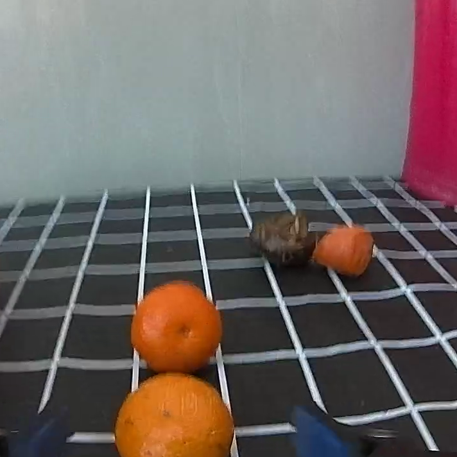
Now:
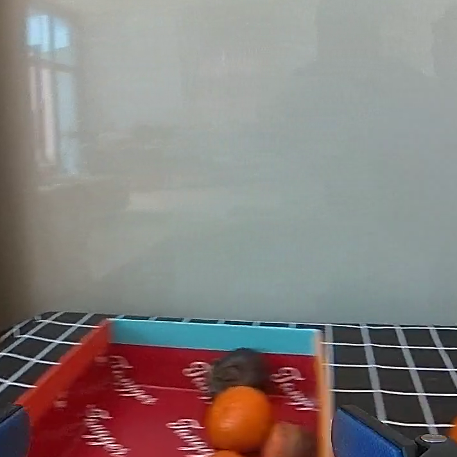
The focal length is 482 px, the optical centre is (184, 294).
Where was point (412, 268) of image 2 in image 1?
[169, 123]
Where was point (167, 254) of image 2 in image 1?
out of view
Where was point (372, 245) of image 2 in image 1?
[115, 101]
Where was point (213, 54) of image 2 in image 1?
out of view
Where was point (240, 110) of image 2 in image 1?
out of view
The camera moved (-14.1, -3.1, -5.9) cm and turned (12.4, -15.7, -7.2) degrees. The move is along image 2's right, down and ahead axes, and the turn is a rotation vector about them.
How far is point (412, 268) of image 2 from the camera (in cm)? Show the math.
Match in image 1: (169, 123)
Lens distortion: too large to triangulate
Depth by eye ≈ 51.5 cm
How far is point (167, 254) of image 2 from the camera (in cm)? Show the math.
Match in image 1: out of view, so can't triangulate
Depth by eye ≈ 58.4 cm
